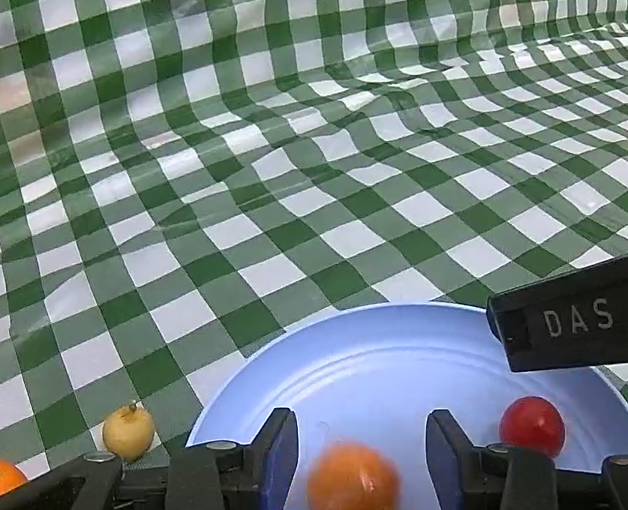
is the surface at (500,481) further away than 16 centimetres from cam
no
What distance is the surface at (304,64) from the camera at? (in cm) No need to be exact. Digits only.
59
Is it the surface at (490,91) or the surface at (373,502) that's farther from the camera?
surface at (490,91)
